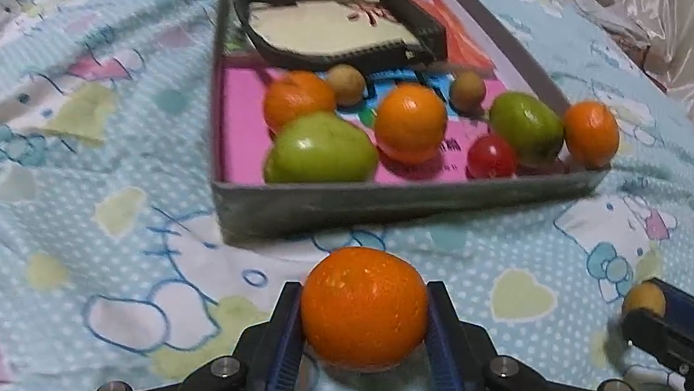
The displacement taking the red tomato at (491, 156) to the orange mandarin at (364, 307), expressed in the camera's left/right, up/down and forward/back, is 0.07 m left, 0.05 m down and 0.10 m back.
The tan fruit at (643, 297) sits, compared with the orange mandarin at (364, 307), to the right in the photo.
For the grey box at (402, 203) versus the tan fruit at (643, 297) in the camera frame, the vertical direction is up.
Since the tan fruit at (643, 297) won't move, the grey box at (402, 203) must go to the right in the image to meet it.
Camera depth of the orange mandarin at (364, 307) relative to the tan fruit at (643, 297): closer.
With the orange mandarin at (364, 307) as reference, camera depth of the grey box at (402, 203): farther.
